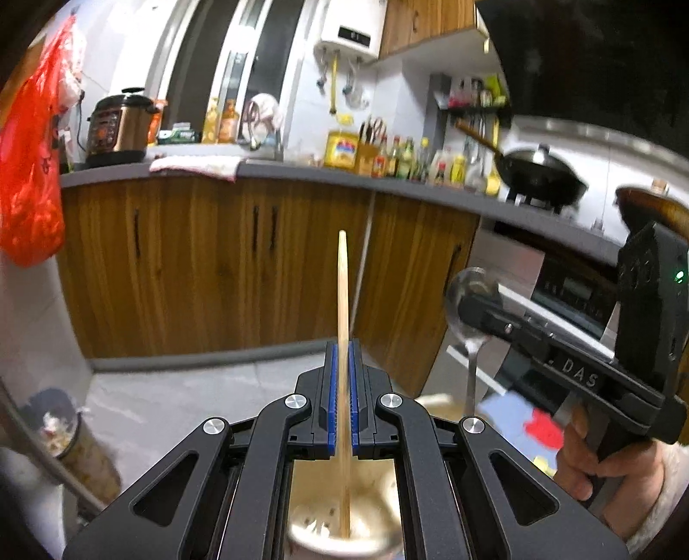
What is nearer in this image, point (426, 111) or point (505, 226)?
point (505, 226)

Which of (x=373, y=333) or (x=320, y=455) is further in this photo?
(x=373, y=333)

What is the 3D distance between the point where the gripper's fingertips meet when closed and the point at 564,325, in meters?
0.486

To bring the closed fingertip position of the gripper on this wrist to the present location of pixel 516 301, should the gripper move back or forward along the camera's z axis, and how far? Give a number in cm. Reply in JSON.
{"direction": "forward", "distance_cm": 34.0}

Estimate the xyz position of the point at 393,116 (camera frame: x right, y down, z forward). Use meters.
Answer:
(0.257, -0.895, 1.193)

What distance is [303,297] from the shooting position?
3.358ft

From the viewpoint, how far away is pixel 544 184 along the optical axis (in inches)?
23.20

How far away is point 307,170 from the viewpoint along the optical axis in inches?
31.72

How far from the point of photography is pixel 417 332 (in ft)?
2.685

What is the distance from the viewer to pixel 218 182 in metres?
0.710

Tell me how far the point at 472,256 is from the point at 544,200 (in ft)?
1.250

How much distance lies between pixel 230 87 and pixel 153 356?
1.422 metres

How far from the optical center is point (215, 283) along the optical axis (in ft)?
2.737

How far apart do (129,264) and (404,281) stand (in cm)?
92.3

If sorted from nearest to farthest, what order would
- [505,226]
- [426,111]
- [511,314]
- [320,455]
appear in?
[320,455], [511,314], [505,226], [426,111]

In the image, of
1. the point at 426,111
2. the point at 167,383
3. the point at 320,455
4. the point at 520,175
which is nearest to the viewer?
the point at 320,455

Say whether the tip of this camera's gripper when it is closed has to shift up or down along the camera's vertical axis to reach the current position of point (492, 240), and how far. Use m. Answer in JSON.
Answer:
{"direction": "up", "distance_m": 0.141}

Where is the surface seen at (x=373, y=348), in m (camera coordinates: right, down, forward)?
(0.115, 0.257, 1.054)

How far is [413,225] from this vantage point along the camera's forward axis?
80.6 centimetres

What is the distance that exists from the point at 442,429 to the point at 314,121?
1.509 meters

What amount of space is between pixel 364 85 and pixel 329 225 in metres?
1.027

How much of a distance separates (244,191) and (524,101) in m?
1.162

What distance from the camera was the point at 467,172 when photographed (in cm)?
116.3

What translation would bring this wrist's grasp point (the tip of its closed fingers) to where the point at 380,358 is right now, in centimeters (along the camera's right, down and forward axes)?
(14.1, 25.4, 88.1)

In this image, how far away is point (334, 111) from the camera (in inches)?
49.59

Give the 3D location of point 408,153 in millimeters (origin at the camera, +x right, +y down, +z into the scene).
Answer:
(328, -678, 1221)

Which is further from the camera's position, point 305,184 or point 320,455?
point 305,184
